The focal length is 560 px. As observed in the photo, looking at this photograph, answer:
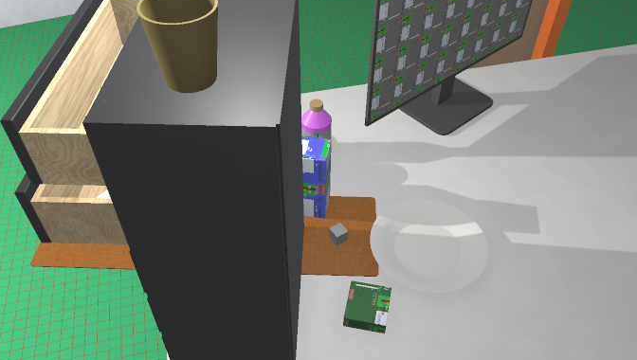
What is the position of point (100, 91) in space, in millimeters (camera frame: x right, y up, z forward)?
(-229, 93, 592)

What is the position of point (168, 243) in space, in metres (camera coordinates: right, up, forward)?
(-0.183, -0.077, 0.688)

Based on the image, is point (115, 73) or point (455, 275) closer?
point (115, 73)

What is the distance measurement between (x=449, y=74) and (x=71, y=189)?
957 mm

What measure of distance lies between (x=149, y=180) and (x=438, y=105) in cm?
100.3

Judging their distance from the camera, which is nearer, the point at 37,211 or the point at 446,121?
the point at 37,211

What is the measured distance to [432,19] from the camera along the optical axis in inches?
47.44

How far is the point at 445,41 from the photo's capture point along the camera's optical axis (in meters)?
1.291

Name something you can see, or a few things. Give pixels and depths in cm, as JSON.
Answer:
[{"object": "monitor", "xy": [446, 26], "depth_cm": 125.8}, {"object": "box", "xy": [367, 307], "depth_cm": 101.0}, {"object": "block", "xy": [338, 234], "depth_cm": 112.6}, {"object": "cup", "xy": [185, 41], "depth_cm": 53.8}]

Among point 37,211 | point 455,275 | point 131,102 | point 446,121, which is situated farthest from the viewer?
point 446,121

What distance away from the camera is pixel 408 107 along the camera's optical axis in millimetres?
1452

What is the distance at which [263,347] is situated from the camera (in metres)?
0.865

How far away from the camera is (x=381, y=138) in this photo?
1.379m

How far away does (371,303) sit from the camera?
101.5 cm

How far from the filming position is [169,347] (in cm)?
87.2

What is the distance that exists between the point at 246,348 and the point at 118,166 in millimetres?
398

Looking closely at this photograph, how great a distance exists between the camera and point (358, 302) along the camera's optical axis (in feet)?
3.336

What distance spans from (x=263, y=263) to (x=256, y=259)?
0.013 meters
